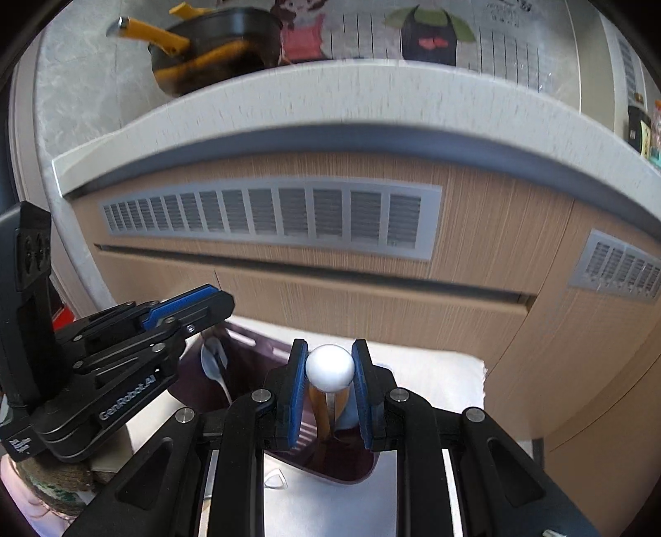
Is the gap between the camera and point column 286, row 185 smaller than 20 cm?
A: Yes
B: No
B: No

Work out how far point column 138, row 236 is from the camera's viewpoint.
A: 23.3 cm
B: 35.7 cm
B: 35.7 cm

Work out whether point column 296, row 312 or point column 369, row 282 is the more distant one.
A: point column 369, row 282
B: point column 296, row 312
B: point column 296, row 312

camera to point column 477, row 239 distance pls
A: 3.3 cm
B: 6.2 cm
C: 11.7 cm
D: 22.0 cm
D: 22.0 cm

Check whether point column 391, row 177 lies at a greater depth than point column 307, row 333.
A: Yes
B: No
B: No

